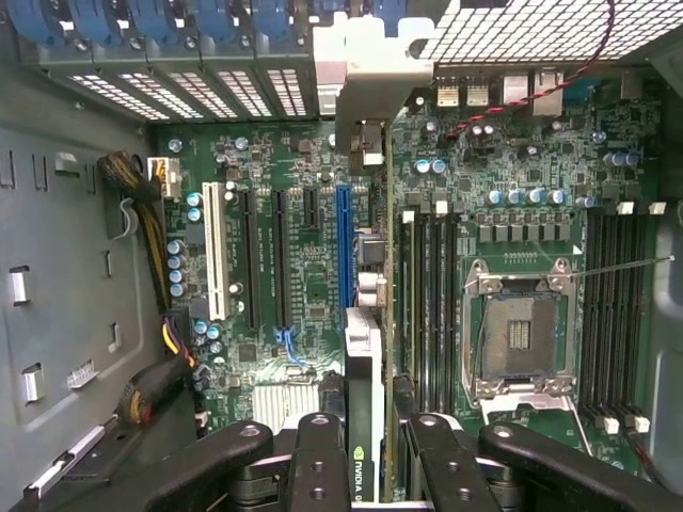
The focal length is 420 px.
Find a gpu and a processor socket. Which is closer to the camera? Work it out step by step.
Gpu: pixel (363, 352), depth ~ 13.2 cm
Processor socket: pixel (523, 336), depth ~ 28.2 cm
Depths: 13.2 < 28.2
Answer: gpu
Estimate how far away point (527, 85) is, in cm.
23.8
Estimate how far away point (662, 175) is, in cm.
27.1
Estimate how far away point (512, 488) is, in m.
0.09
